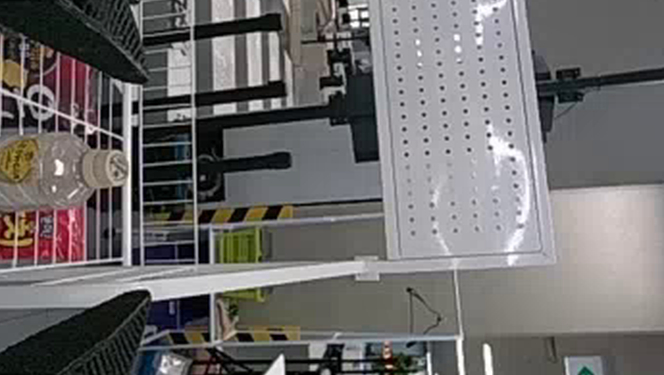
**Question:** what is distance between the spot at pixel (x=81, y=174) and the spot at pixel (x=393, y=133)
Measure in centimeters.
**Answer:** approx. 34.8 cm

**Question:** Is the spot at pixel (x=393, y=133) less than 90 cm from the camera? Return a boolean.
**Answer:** true

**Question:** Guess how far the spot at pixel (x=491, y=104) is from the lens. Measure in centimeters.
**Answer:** approx. 52.0 cm

